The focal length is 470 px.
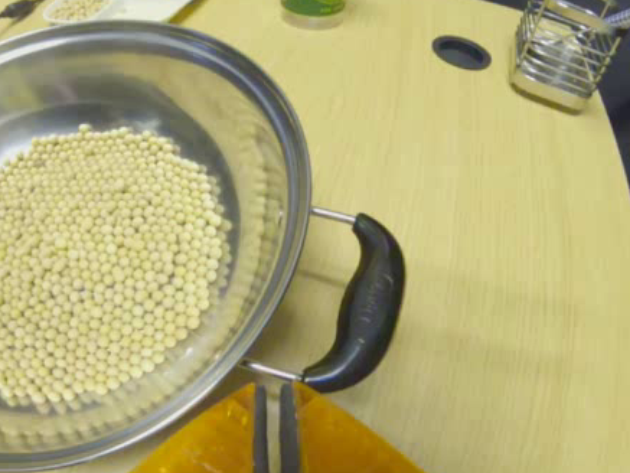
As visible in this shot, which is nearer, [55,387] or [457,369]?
[55,387]

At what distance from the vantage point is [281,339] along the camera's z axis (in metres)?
0.222

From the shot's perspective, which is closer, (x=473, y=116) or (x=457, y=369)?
(x=457, y=369)

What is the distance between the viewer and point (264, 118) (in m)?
0.206

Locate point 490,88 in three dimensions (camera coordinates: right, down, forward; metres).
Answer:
(0.152, -0.139, 0.356)

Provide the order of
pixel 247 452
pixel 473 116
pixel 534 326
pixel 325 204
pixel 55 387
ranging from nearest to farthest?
1. pixel 247 452
2. pixel 55 387
3. pixel 534 326
4. pixel 325 204
5. pixel 473 116

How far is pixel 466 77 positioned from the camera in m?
0.362

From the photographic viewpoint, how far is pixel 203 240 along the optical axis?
24.0 centimetres

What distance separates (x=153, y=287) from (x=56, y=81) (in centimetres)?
16.5

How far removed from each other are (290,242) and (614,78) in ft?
2.318

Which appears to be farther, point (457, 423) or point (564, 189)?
point (564, 189)

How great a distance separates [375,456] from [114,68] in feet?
0.883

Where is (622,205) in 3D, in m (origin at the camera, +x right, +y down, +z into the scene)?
(0.229, -0.022, 0.289)

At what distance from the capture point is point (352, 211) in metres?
0.271

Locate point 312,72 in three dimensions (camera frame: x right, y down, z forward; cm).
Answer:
(0.0, -14.8, 35.0)

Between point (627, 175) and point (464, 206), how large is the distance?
0.704 metres

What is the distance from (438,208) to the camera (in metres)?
0.277

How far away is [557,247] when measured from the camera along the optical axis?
0.868 ft

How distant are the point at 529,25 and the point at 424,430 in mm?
345

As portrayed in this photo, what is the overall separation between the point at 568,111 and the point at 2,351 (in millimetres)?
451

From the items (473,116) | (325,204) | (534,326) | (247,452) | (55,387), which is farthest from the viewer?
(473,116)

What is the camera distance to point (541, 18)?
293 millimetres

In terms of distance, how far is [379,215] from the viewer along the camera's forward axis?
0.271 metres
